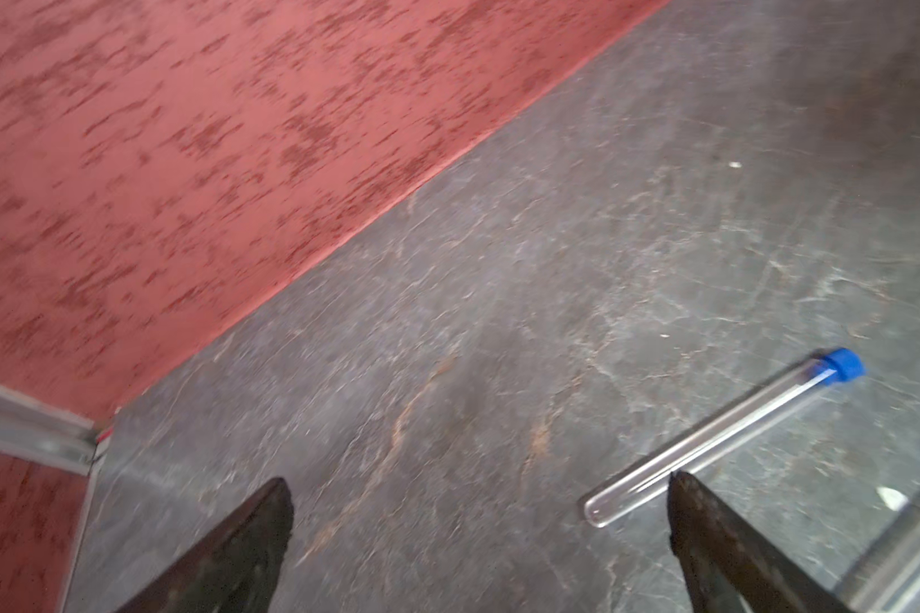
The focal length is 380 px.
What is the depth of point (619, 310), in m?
0.286
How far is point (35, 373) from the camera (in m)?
0.427
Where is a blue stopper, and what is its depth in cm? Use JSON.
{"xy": [841, 361], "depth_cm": 20.2}
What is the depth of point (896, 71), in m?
0.322
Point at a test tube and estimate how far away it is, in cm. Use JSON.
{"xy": [789, 392], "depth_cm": 20.7}
